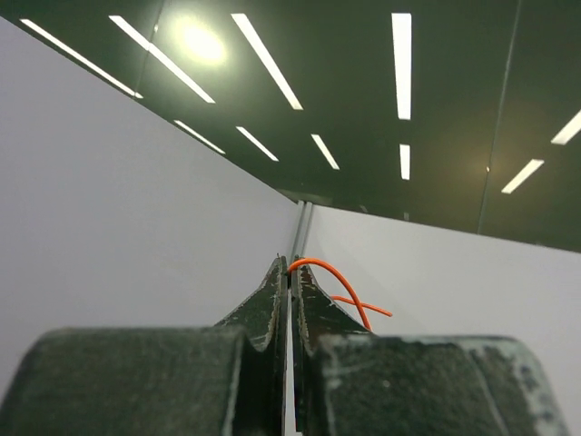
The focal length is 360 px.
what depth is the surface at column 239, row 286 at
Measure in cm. Depth: 64.6 centimetres.
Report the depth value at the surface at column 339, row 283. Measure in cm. I'd say 78.9 centimetres.
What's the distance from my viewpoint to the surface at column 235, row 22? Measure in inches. It's about 39.6 inches away.
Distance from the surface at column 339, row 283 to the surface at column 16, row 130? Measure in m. They're about 0.635 metres apart.
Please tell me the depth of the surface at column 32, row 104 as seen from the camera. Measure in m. Roughly 0.299 metres.
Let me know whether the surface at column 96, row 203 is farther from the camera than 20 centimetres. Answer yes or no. yes
